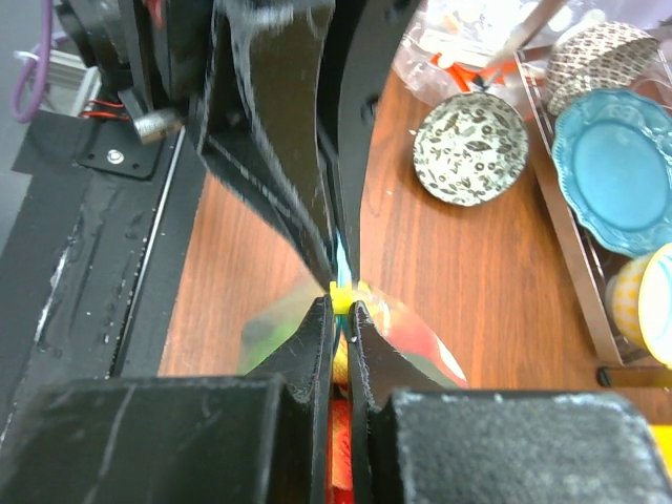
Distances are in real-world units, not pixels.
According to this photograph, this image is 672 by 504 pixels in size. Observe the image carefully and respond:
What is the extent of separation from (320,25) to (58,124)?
40.7cm

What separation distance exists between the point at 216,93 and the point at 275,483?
111 mm

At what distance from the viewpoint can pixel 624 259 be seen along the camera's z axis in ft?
1.52

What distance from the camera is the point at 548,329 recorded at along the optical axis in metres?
0.46

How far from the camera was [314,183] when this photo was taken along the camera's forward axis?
13.4 centimetres

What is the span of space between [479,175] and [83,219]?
41.2 centimetres

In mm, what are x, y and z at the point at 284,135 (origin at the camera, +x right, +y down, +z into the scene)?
(-17, -34, 115)

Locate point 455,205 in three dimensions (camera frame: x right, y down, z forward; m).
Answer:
(0.128, -0.062, 0.478)

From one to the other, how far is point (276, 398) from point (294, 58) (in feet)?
0.27

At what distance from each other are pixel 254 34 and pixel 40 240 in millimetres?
376

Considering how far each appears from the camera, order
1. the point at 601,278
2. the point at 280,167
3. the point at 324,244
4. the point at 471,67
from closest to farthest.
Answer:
the point at 280,167 → the point at 324,244 → the point at 601,278 → the point at 471,67

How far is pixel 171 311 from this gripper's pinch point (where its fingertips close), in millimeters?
279

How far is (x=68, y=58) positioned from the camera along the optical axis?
0.41 metres

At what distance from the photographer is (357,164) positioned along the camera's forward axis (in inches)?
5.54

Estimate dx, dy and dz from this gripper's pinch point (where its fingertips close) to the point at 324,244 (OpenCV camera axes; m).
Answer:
(-0.006, -0.023, 0.003)

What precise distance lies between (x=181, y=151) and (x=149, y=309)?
16.2 centimetres

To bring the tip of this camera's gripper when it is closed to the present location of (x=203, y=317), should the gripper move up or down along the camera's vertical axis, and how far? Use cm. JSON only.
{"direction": "down", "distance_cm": 3.7}

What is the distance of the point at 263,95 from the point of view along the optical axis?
9.9 centimetres

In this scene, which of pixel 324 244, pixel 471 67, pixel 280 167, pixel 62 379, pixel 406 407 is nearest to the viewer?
pixel 406 407

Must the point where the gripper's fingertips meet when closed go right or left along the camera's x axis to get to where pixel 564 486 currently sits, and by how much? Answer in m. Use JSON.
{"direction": "right", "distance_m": 0.017}

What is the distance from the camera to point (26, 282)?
1.150 feet

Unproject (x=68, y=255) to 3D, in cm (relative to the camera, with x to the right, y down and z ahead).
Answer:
(-24.6, -0.3, 36.5)

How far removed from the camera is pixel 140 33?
10.7cm

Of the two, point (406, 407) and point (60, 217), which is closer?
point (406, 407)

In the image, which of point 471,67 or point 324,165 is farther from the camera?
point 471,67

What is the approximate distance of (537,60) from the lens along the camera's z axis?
1.620 feet

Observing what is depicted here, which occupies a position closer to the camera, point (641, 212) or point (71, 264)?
point (71, 264)
